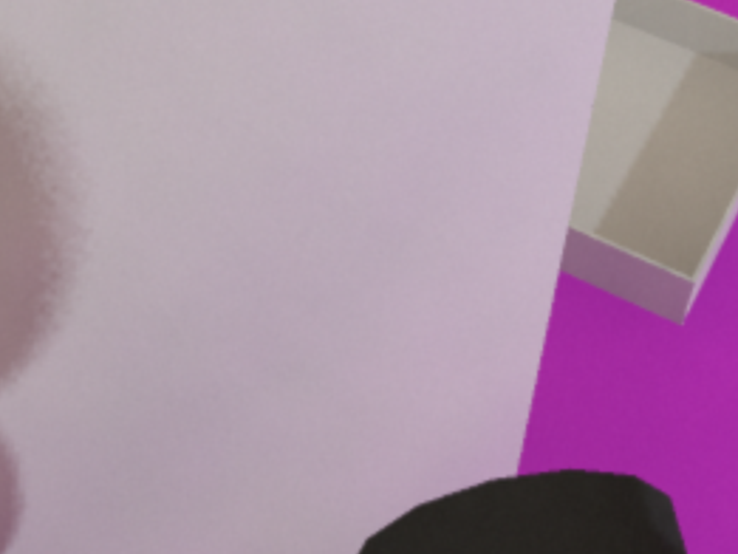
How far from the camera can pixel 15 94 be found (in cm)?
31.1

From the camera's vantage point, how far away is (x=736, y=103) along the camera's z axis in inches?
35.77

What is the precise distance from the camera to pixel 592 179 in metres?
0.88

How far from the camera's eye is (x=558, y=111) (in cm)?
48.4

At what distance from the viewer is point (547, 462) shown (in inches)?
30.83

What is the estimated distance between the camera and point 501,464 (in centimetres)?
68.5

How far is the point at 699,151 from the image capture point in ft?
2.91

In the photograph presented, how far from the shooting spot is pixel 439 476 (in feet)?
2.10
